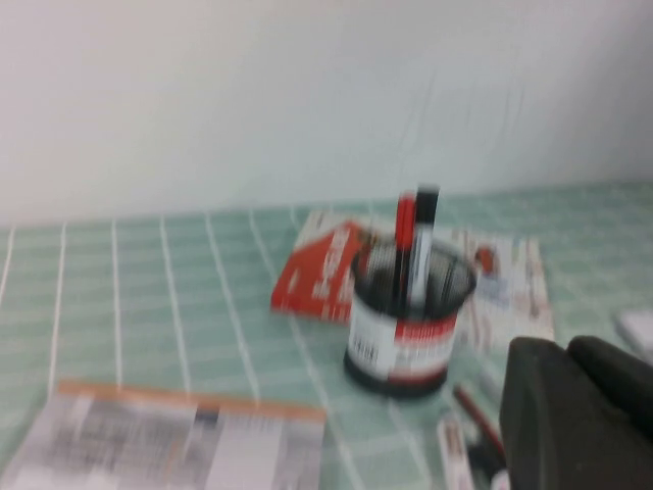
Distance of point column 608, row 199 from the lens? 77.1 centimeters or so.
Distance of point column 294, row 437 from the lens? 40.2 centimeters or so.
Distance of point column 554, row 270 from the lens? 62.5 centimeters or so.
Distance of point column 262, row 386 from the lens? 46.1 centimeters or so.
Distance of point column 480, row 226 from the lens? 69.2 centimeters or so.
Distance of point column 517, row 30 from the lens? 66.5 centimeters or so.
